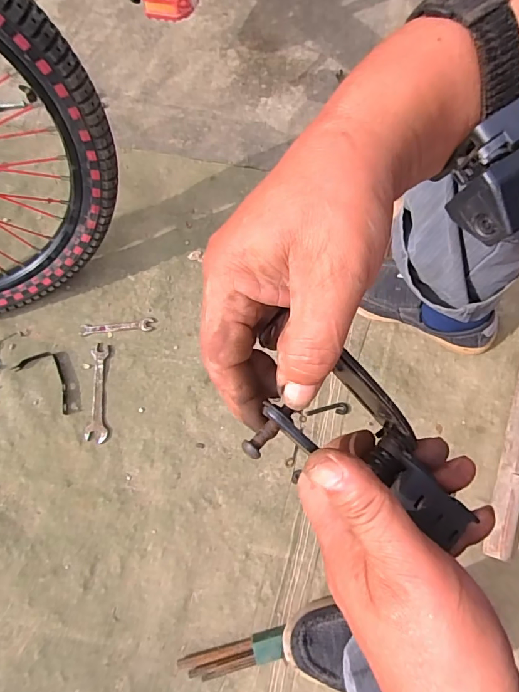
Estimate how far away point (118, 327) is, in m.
0.690
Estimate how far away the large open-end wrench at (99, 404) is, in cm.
65.9
